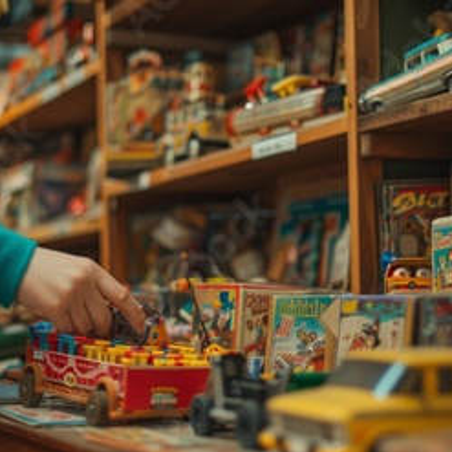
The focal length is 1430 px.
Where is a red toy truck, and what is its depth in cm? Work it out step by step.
Position in the image: (112, 374)
Endpoints: (24, 366), (205, 381)
Size in pixels = √((205 − 24)² + (381 − 366)²) = 182 px
Actual size ≈ 20.2 cm
Distance from the camera = focal length × actual size ÷ size in pixels = 1430 × 20.2 ÷ 182 = 158.7 cm
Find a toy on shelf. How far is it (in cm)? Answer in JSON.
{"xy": [377, 403], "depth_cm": 127.1}
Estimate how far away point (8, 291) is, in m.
1.527
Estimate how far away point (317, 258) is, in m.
2.352
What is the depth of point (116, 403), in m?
1.560
